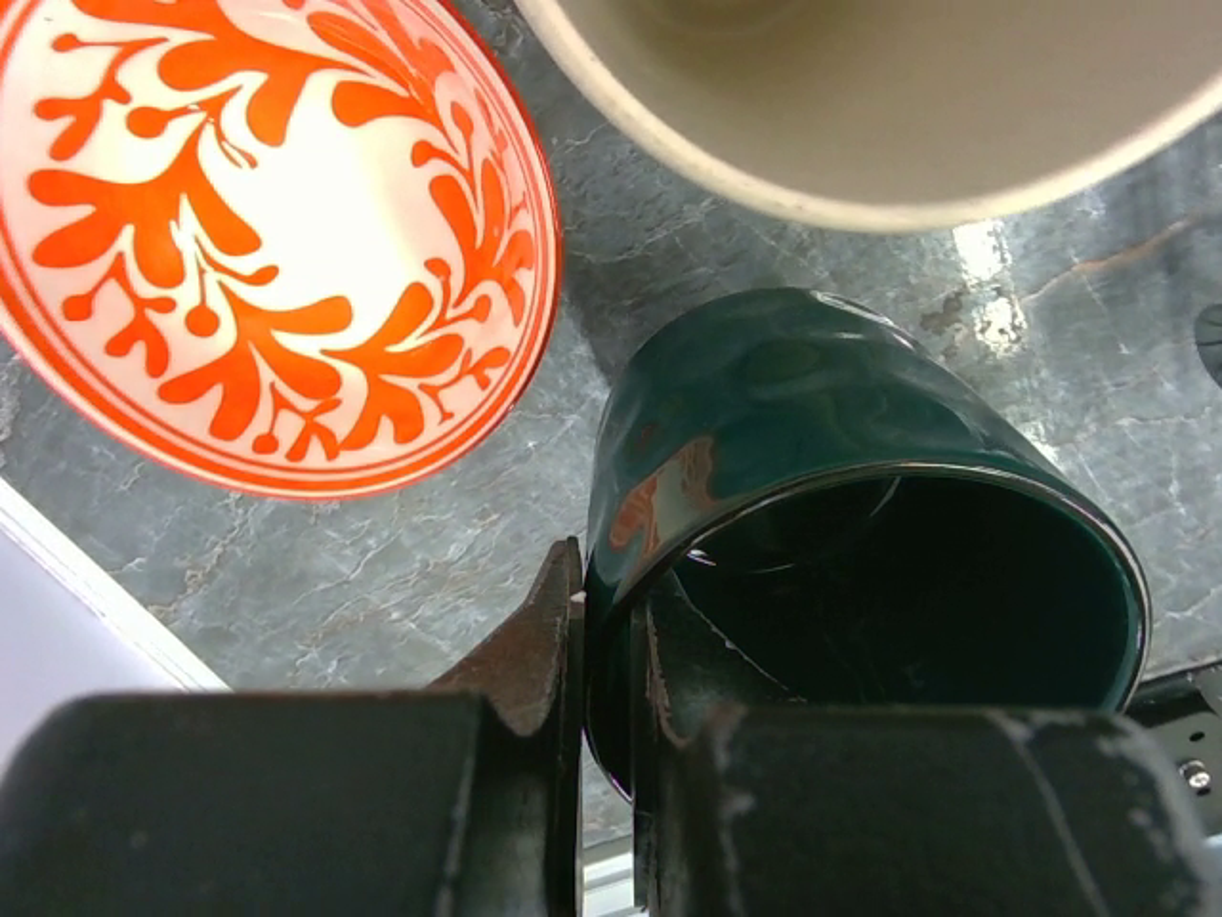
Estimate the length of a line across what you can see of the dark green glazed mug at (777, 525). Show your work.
Real size ≈ 6.8 cm
Opposite edges: (591, 555), (1064, 480)
Apparent size = √((1064 - 591)² + (555 - 480)²) = 479 px
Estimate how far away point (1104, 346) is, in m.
0.224
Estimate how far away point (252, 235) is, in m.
0.183
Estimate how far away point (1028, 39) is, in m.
0.093
